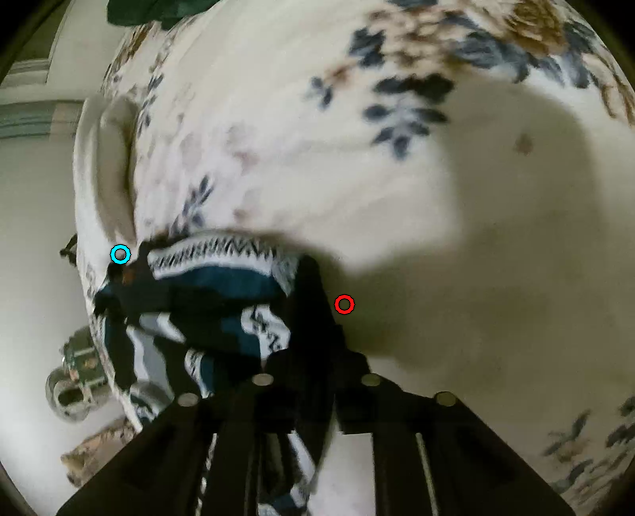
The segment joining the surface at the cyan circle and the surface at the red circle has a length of 11.1 in.
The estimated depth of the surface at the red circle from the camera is 4.3 in.
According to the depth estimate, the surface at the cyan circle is 9.0 in from the camera.
